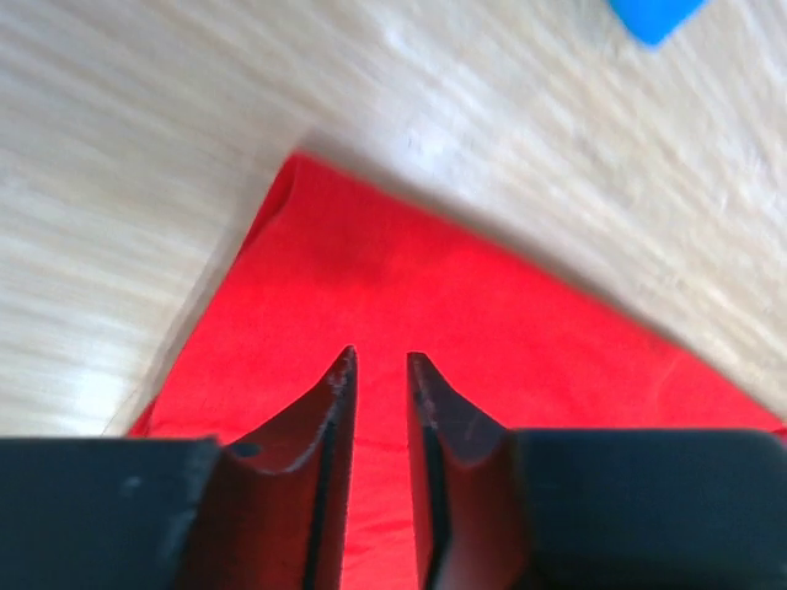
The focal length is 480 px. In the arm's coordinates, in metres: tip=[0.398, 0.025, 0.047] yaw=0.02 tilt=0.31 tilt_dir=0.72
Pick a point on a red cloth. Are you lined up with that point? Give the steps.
Red cloth: at (340, 264)
Going straight down, the gripper lands at: (362, 293)
Offset right in the picture ≈ -0.007 m
Offset up in the picture ≈ 0.013 m
Picture right, in the arm's axes = (cos(yaw), sin(yaw)) = (cos(0.02), sin(0.02)) = (1.000, 0.020)
Picture up, in the arm's axes = (-sin(yaw), cos(yaw)) = (-0.020, 1.000)
Move = offset right · picture right + offset up · picture up = -0.007 · (1.000, 0.020) + 0.013 · (-0.020, 1.000) = (-0.007, 0.013) m
New position = tip + move = (0.398, 0.025) + (-0.007, 0.013) = (0.391, 0.038) m
Distance to move = √((-0.007)² + 0.013²) = 0.015 m
Lined up (within 0.02 m)? 0.015 < 0.02, so yes
